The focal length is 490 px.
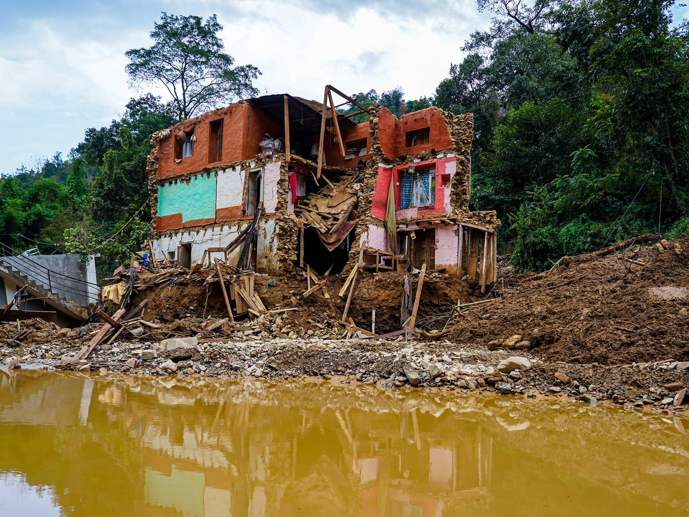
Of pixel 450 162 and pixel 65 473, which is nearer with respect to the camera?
pixel 65 473

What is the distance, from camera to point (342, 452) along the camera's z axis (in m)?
6.28

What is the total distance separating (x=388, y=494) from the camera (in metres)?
5.00

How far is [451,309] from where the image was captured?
16.5 m

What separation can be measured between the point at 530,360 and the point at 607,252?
8289 mm

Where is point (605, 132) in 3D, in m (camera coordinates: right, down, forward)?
(11.20, -5.40, 20.92)

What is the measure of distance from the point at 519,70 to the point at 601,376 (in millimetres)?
26829

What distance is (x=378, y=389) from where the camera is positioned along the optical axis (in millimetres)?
10265

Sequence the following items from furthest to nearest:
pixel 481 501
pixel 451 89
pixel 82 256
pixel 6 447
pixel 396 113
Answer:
pixel 396 113 → pixel 451 89 → pixel 82 256 → pixel 6 447 → pixel 481 501

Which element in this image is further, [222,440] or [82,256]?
[82,256]

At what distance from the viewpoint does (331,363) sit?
11935mm

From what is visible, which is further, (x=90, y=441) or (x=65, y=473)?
(x=90, y=441)

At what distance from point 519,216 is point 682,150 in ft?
23.6

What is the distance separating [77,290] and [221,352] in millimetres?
14801

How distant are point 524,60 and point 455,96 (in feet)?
15.5

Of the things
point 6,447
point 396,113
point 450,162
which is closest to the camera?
point 6,447

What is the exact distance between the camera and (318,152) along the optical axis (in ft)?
77.8

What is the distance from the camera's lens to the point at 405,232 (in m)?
20.6

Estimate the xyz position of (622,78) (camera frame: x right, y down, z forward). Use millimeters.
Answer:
(10658, -6897, 18706)

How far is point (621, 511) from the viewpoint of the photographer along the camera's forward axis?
4.49 meters

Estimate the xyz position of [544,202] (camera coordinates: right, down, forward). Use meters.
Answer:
(9.49, -2.65, 23.24)

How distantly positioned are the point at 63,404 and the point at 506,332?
1029cm

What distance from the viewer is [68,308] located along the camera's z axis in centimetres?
2273
